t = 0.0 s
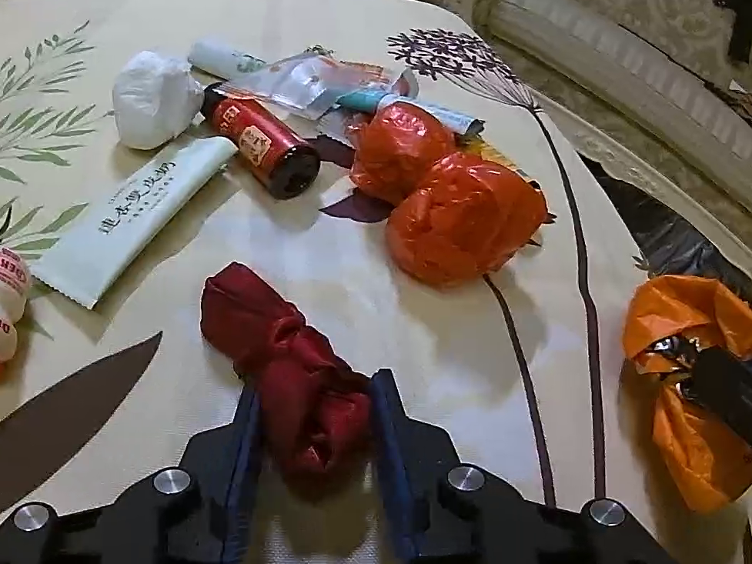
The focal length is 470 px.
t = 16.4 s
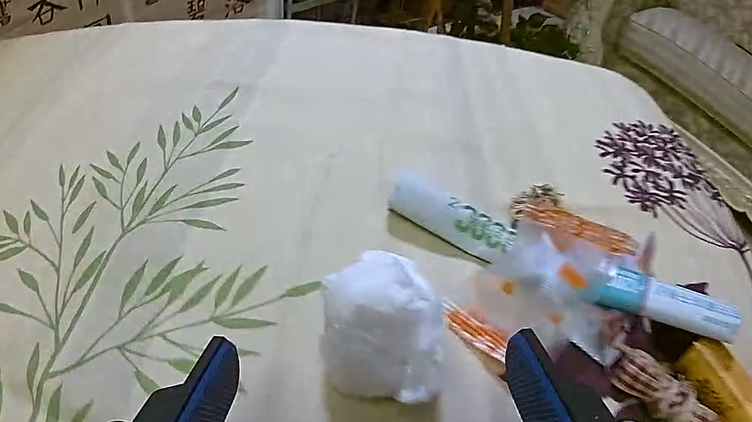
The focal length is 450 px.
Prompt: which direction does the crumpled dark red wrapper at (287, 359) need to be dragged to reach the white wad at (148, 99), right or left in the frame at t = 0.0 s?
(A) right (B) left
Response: B

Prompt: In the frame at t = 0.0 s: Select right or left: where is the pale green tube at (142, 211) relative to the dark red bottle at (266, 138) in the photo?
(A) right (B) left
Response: B

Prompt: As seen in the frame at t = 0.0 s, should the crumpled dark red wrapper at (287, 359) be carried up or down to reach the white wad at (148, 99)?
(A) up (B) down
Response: A

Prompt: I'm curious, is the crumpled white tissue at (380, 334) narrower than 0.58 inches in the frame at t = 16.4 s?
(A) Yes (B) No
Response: B

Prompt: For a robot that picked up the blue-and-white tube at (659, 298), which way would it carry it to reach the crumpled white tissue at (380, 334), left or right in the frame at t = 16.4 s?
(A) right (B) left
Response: B

